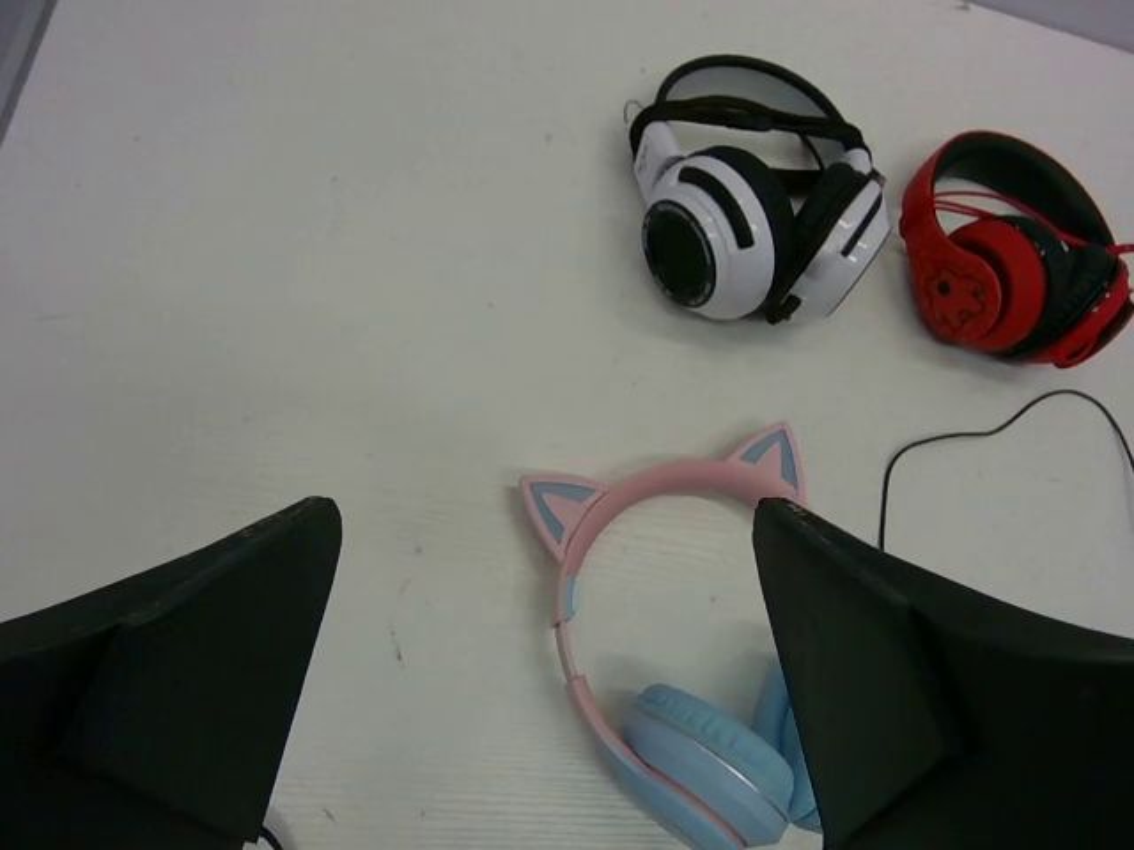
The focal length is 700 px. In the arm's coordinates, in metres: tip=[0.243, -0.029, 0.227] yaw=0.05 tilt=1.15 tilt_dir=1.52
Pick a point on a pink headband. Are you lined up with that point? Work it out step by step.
Pink headband: at (573, 509)
Spot straight below the gripper: (467, 574)
Gap right in the picture ~ 0.056 m
Gap up in the picture ~ 0.035 m
Picture right, in the arm's axes = (cos(yaw), sin(yaw)) = (cos(0.05), sin(0.05)) = (0.999, 0.050)
Picture up, in the arm's axes = (-sin(yaw), cos(yaw)) = (-0.050, 0.999)
Move = gap right * picture right + gap up * picture up = 0.056 * (0.999, 0.050) + 0.035 * (-0.050, 0.999) = (0.054, 0.038) m
Goal = tip + move = (0.243, -0.029) + (0.054, 0.038) = (0.297, 0.009) m
Distance to move = sqrt(0.054**2 + 0.038**2) = 0.066 m
Lined up (within 0.02 m)? 0.066 >= 0.02, so no
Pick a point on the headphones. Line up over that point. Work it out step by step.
Headphones: at (730, 252)
Spot straight below the gripper: (467, 574)
Gap right in the picture ~ 0.130 m
Gap up in the picture ~ 0.168 m
Picture right, in the arm's axes = (cos(yaw), sin(yaw)) = (cos(0.05), sin(0.05)) = (0.999, 0.050)
Picture up, in the arm's axes = (-sin(yaw), cos(yaw)) = (-0.050, 0.999)
Move = gap right * picture right + gap up * picture up = 0.130 * (0.999, 0.050) + 0.168 * (-0.050, 0.999) = (0.121, 0.174) m
Goal = tip + move = (0.243, -0.029) + (0.121, 0.174) = (0.364, 0.145) m
Distance to move = sqrt(0.121**2 + 0.174**2) = 0.212 m
Lined up before moving (within 0.02 m)? 0.212 >= 0.02, so no
